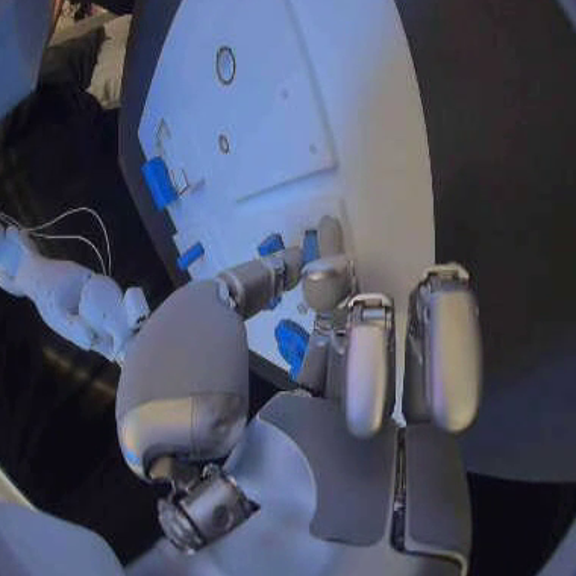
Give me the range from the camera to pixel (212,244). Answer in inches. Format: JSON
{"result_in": 10.2}
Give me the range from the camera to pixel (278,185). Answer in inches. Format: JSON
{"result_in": 5.8}
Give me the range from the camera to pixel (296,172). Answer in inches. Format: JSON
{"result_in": 4.9}
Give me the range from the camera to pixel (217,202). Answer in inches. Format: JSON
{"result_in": 8.1}
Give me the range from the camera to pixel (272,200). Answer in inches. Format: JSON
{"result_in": 6.2}
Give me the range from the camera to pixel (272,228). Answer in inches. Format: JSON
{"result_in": 6.7}
